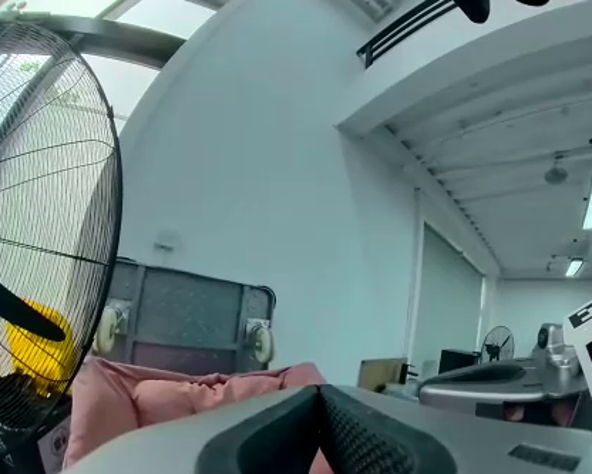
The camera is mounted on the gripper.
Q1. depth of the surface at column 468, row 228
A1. 9 ft.

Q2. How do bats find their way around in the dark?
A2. Many bats make high-pitched sounds and listen for the echoes.

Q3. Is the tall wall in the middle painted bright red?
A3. No, it's white.

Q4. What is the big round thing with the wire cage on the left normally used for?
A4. It is a fan, used to move air and keep people cool.

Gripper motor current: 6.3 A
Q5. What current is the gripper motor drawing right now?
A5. 6.3 A

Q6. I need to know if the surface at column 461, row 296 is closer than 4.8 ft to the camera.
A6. No.

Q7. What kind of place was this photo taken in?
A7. Indoors, in a large white-walled room

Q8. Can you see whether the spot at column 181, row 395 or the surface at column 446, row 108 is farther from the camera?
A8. The surface at column 446, row 108.

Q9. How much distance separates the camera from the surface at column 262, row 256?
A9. 4 ft.

